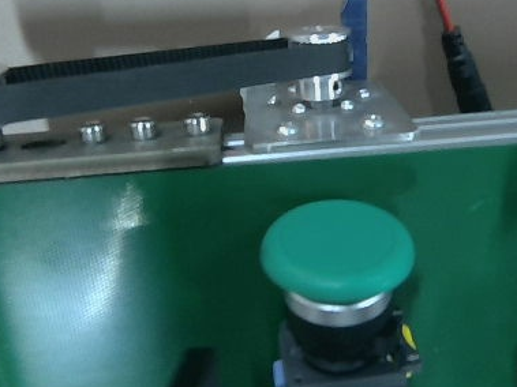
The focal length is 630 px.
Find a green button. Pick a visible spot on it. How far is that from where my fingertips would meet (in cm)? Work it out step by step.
Where the fingertips would meet: at (362, 372), depth ~ 16.0 cm
Green button: at (332, 251), depth ~ 16.3 cm
Ahead = object depth - fingertip depth = 16.3 - 16.0 = 0.3 cm
Right of the fingertips ~ -0.8 cm
Down from the fingertips ~ -3.0 cm
Total distance = sqrt(ahead**2 + right**2 + down**2) = sqrt(0.3**2 + (-0.8)**2 + (-3.0)**2) = 3.1 cm
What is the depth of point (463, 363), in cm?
19.7
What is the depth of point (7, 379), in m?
0.18
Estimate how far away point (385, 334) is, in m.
0.18
